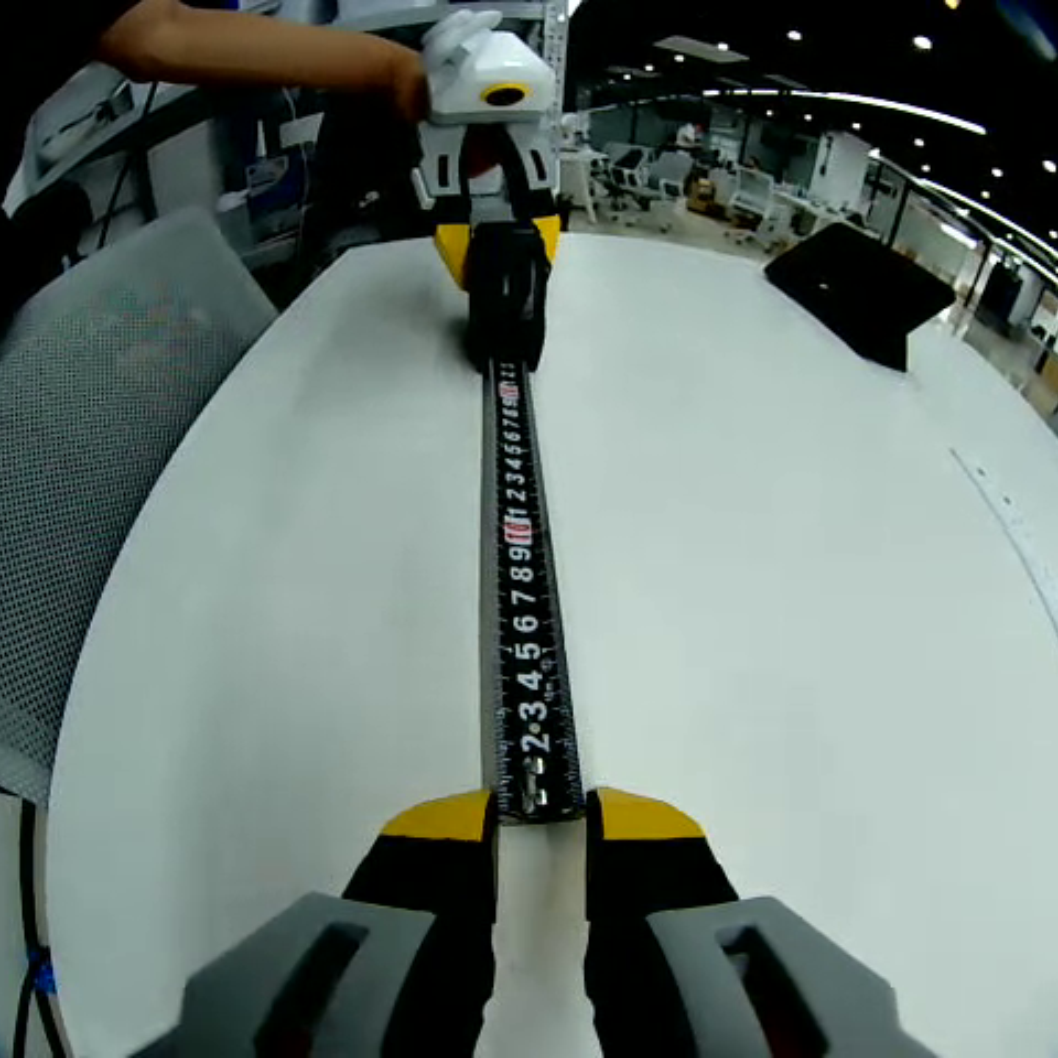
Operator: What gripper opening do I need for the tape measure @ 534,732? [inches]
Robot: 0.9 inches
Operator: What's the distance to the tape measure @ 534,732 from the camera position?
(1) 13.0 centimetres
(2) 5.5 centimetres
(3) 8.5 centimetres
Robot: 1
